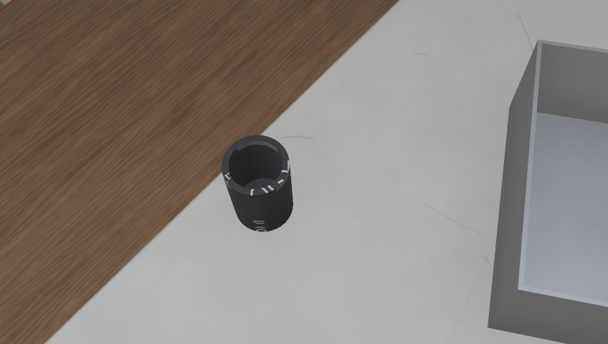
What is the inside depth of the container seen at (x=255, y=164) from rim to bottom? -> Roughly 0.04 m.
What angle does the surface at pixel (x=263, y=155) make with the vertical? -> Roughly 1 degree.
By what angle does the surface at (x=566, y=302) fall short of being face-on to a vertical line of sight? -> Roughly 88 degrees.
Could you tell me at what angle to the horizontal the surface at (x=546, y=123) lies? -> Roughly 0 degrees.
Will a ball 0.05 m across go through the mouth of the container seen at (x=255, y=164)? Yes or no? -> No.
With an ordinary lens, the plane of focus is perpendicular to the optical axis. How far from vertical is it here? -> Roughly 63 degrees.
